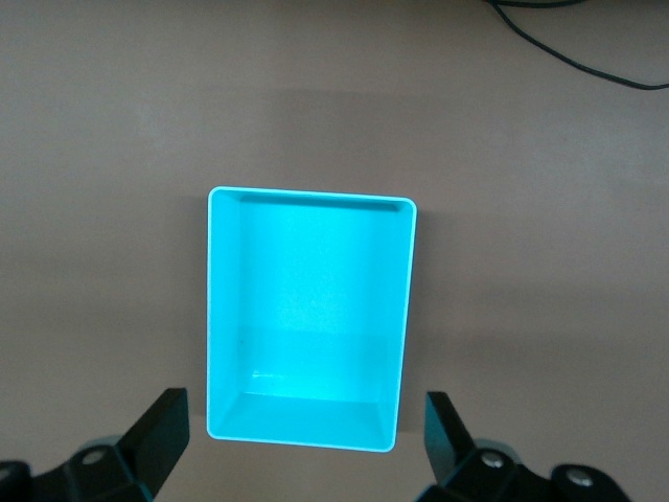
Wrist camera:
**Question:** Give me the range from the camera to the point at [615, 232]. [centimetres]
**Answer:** 55.1 cm

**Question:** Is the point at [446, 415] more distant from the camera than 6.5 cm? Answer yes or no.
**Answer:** yes

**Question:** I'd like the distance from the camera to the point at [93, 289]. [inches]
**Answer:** 23.4 in

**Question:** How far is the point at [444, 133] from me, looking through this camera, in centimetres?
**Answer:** 54.2 cm

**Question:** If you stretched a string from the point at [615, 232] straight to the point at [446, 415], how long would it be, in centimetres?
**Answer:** 55.4 cm

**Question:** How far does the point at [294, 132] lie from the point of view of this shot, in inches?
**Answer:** 21.7 in

